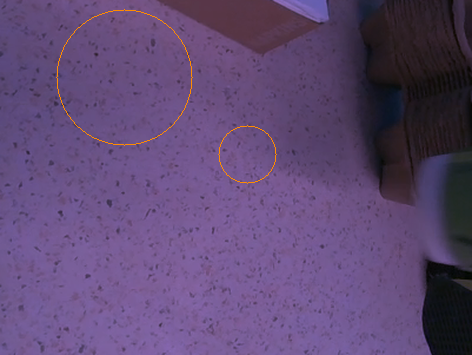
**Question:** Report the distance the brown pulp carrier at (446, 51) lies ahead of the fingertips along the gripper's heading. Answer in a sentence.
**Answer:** That'd be 27.6 cm.

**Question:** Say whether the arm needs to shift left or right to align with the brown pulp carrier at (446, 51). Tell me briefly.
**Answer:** Right, I think.

